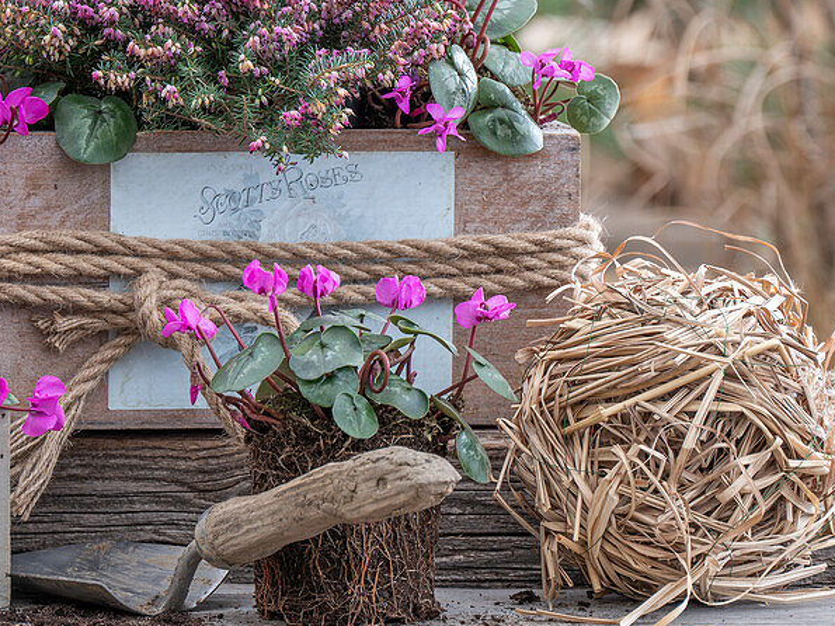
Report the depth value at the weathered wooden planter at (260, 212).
about 1217 millimetres
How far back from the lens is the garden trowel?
about 1083 millimetres
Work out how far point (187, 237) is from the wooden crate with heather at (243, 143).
about 64 millimetres
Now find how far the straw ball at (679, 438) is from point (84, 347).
about 343 millimetres
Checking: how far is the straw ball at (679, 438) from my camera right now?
about 1139 millimetres
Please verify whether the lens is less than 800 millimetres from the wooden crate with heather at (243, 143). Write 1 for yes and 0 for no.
0
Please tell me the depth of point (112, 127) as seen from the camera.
about 1186 millimetres
